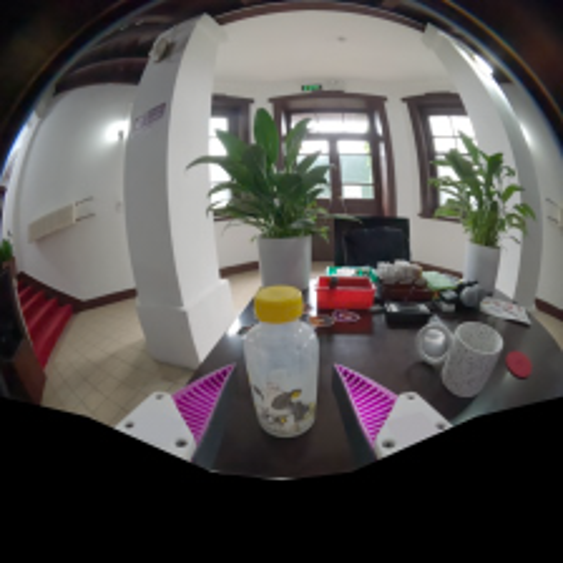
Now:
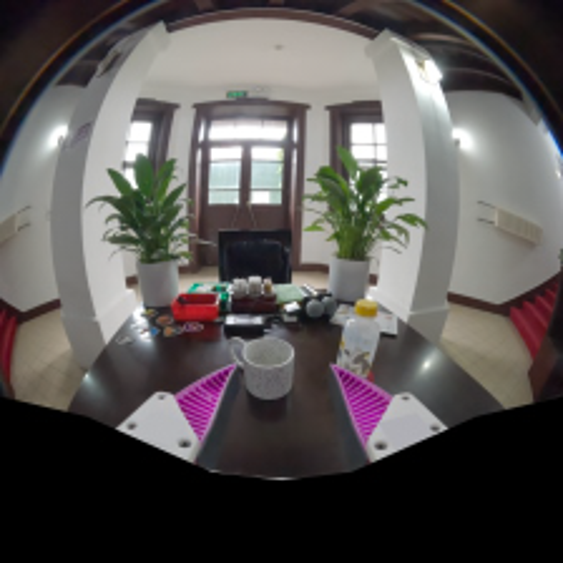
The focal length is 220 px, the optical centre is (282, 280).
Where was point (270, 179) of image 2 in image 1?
[360, 173]
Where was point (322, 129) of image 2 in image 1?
[404, 122]
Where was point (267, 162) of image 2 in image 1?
[355, 155]
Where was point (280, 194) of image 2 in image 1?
[372, 189]
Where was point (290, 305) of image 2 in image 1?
[446, 292]
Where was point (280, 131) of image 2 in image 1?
[362, 124]
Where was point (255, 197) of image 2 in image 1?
[347, 192]
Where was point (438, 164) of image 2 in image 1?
[521, 157]
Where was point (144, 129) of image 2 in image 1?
[221, 124]
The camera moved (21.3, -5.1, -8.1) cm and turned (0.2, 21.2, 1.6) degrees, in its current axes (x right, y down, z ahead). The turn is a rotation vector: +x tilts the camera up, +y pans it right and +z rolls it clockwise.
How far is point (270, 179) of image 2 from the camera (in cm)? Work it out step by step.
Same point in image 1: (360, 173)
Lens distortion: too large to triangulate
Estimated depth ≈ 358.2 cm
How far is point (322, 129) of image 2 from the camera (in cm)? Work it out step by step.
Same point in image 1: (404, 122)
Lens distortion: too large to triangulate
Estimated depth ≈ 299.0 cm
